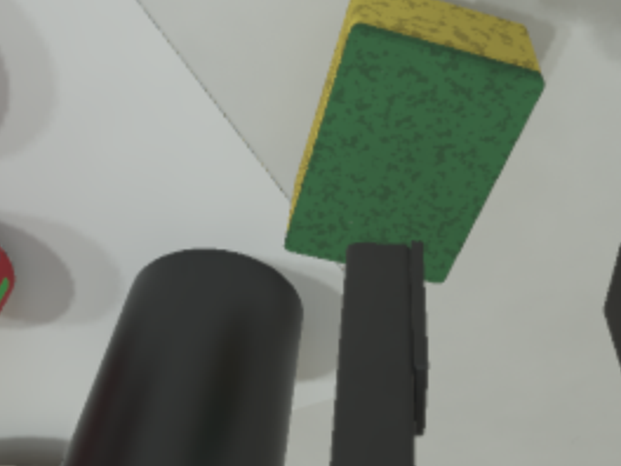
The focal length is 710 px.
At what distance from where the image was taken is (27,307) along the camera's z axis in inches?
13.62

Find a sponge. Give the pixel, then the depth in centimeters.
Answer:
[410,125], 21.3 centimeters

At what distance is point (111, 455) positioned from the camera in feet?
0.815

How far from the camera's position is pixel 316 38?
0.236 meters

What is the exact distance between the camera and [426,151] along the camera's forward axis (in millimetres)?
219

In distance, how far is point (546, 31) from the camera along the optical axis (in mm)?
225

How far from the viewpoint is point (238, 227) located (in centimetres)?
30.0

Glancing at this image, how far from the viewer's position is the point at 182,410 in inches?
10.12

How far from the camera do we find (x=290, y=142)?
0.268 meters

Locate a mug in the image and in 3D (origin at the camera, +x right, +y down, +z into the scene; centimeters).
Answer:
(182, 438), at (-4.0, 6.4, 25.0)
